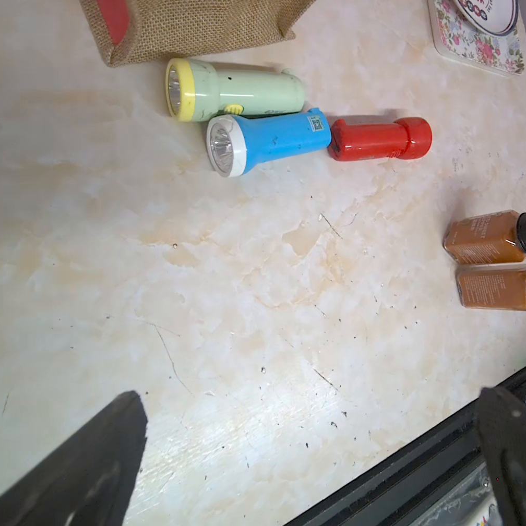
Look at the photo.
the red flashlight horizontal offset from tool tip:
right by 10.6 centimetres
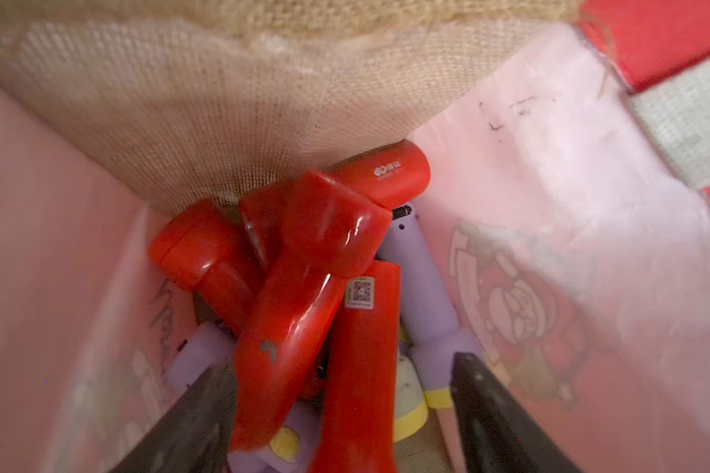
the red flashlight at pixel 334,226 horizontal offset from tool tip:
left by 0.2 centimetres
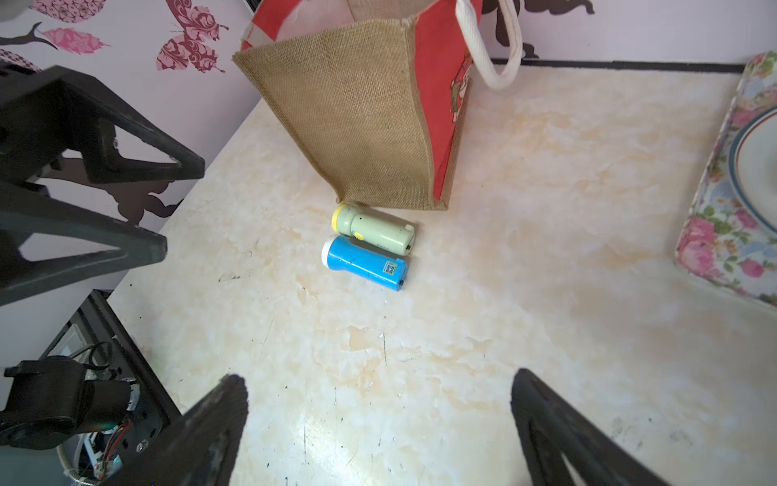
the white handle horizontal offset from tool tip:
right by 11.6 centimetres
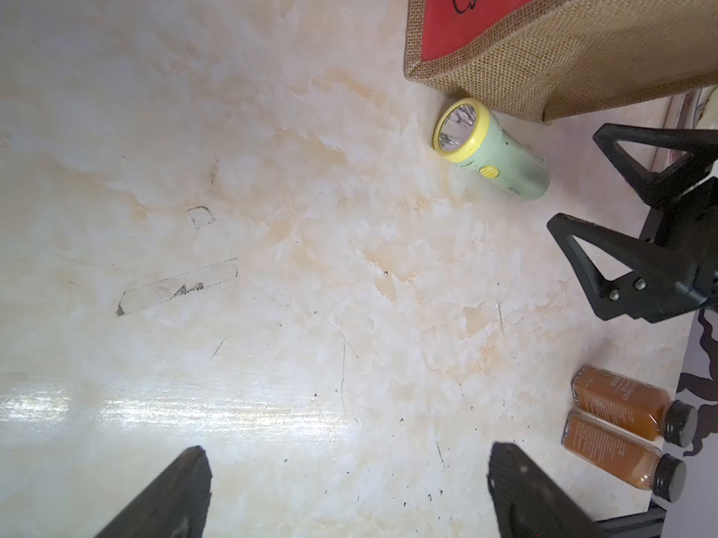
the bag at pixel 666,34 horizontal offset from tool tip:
right by 19.7 centimetres
